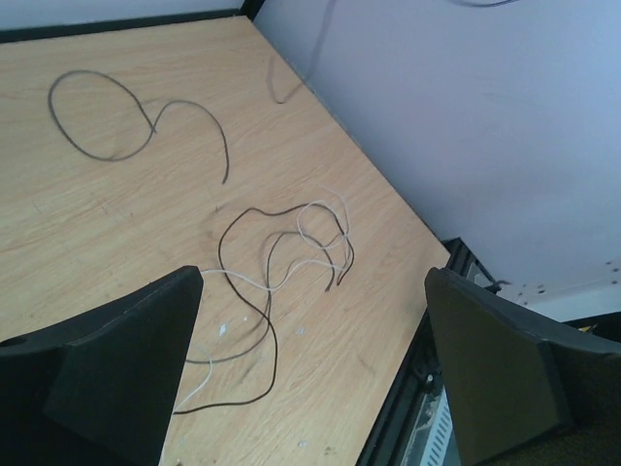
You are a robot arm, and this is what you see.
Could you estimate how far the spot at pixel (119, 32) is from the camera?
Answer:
59.4 centimeters.
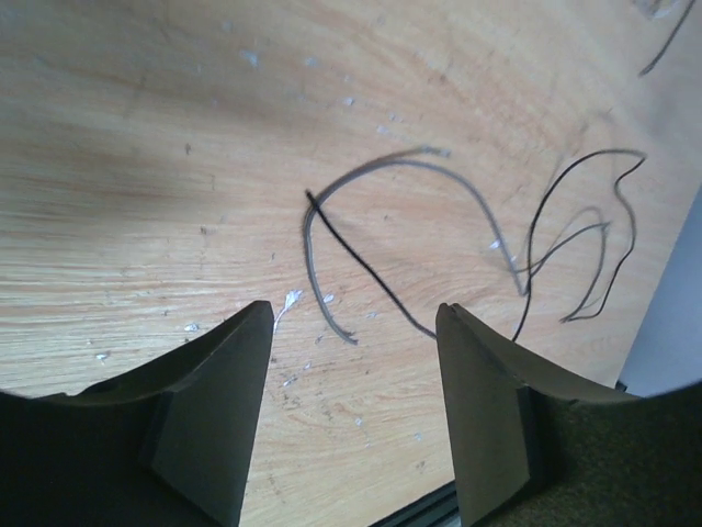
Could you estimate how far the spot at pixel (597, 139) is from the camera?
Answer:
37.9 centimeters.
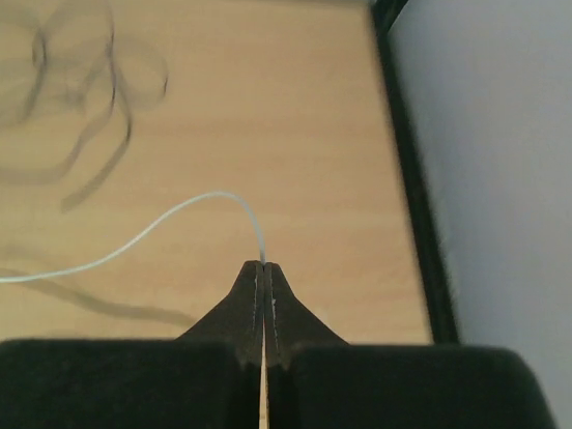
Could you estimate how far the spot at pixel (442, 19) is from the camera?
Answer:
51.5 centimeters.
